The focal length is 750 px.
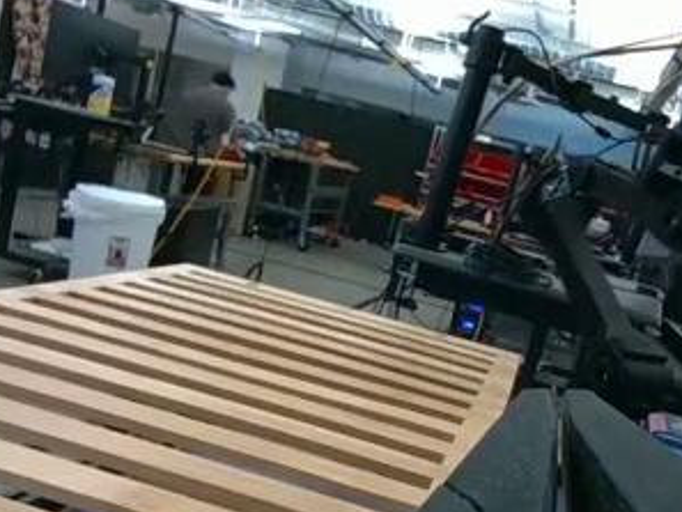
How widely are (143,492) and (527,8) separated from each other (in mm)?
4792

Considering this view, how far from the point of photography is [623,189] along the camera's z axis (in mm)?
766

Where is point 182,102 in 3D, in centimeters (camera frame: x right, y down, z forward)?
(-95.3, -95.4, 497.3)

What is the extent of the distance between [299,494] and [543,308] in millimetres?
976

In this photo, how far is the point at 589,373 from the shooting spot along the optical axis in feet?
2.40

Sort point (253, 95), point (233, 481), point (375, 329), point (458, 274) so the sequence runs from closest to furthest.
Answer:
point (233, 481), point (375, 329), point (458, 274), point (253, 95)

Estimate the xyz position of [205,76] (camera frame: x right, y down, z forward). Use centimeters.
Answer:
(-85.6, -117.3, 522.1)

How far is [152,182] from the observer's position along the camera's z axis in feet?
15.62

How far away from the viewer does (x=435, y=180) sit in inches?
50.80

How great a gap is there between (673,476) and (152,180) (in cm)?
484.7

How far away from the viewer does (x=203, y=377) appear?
0.32 metres

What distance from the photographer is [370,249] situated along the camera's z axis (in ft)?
17.93

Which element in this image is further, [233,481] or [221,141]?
[221,141]

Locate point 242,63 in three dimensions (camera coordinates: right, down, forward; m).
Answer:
(-0.637, -1.305, 5.345)

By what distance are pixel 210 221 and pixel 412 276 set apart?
12.203ft

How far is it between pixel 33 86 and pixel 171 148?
0.76m

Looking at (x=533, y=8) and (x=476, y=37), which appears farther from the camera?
(x=533, y=8)

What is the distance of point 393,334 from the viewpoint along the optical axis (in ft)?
1.59

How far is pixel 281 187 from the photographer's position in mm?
5446

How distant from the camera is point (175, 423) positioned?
0.27m

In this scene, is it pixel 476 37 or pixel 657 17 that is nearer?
pixel 476 37

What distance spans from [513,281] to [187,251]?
3762mm

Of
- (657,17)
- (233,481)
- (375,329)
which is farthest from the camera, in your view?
(657,17)
